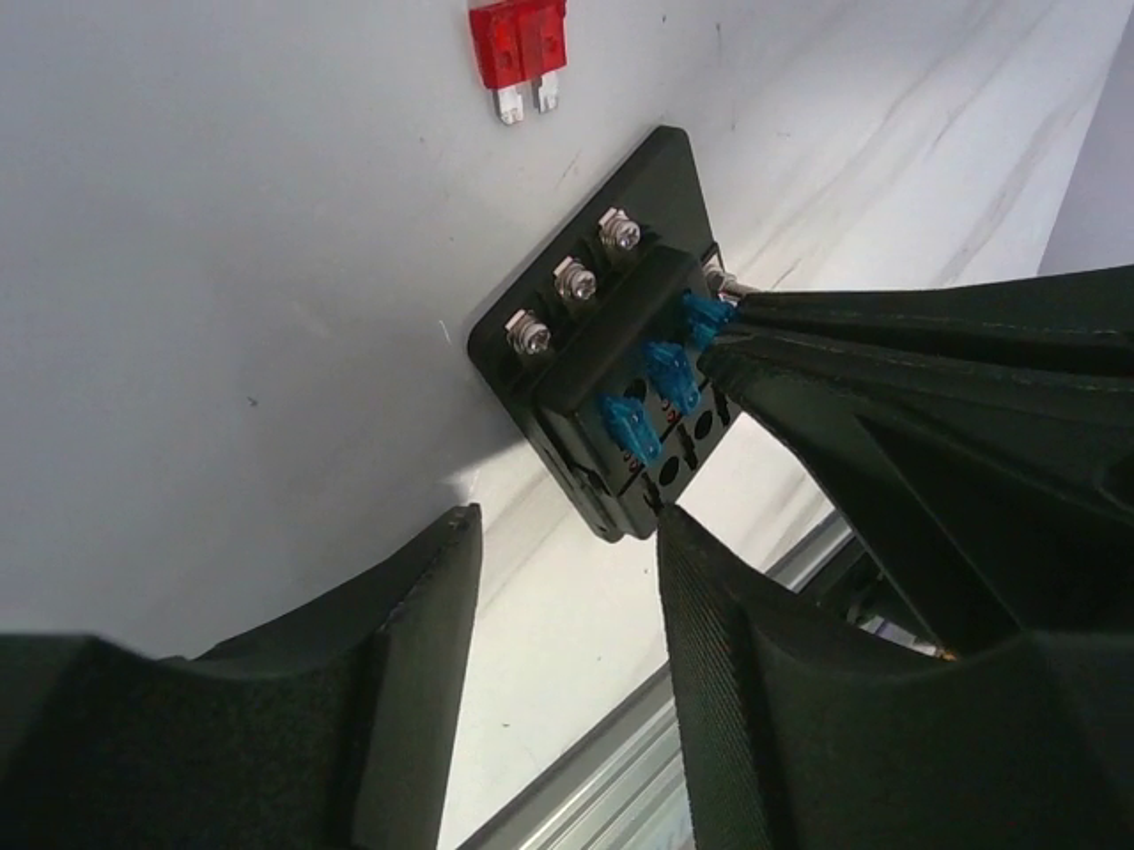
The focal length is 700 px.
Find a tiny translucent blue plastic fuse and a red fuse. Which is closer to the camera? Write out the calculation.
Tiny translucent blue plastic fuse: pixel (706, 314), depth ≈ 14.4 cm
Red fuse: pixel (518, 34), depth ≈ 11.2 cm
Compare the depths: 11.2 < 14.4
Closer: red fuse
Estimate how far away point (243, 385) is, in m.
0.104
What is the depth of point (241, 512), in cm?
11.2
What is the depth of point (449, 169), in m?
0.116
